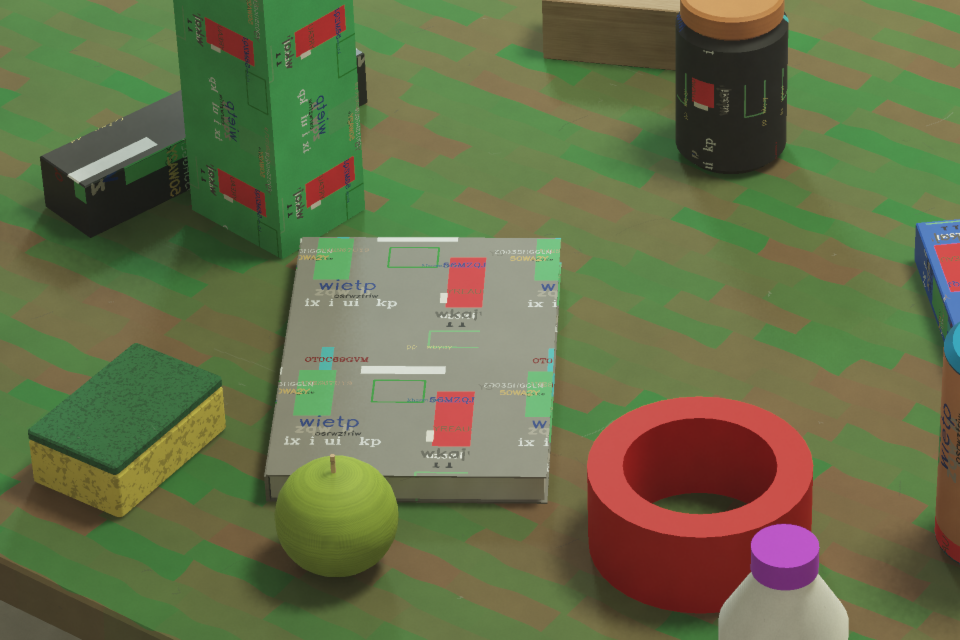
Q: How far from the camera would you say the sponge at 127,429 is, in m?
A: That's 1.95 meters.
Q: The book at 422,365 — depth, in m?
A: About 2.02 meters from the camera.
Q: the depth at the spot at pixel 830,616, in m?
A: About 1.70 meters from the camera.
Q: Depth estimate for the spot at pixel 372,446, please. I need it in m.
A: Around 1.96 meters.
